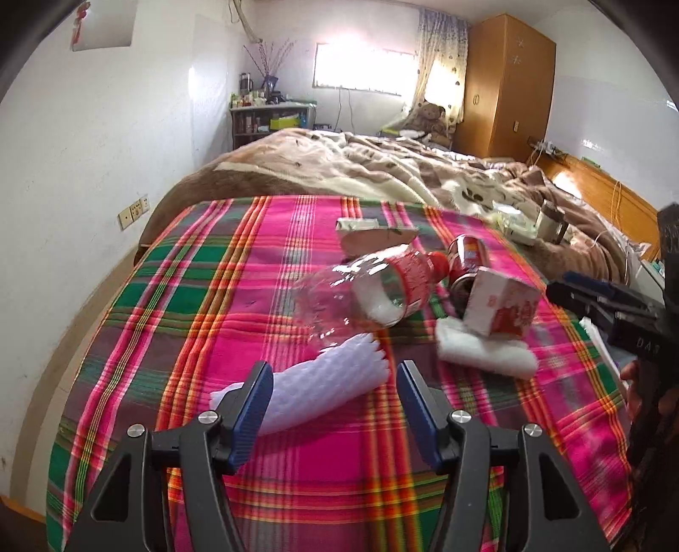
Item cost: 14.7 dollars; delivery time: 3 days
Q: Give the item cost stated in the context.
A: 14.7 dollars
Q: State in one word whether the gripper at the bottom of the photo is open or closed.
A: Open
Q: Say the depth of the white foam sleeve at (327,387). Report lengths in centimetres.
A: Roughly 14.5 cm from the viewpoint.
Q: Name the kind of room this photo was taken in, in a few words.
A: A bedroom
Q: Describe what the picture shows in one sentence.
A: A gripper reaches toward a clear plastic bottle, a can, small boxes and white foam-like items on a plaid cloth, with a bed and a wardrobe in the background.
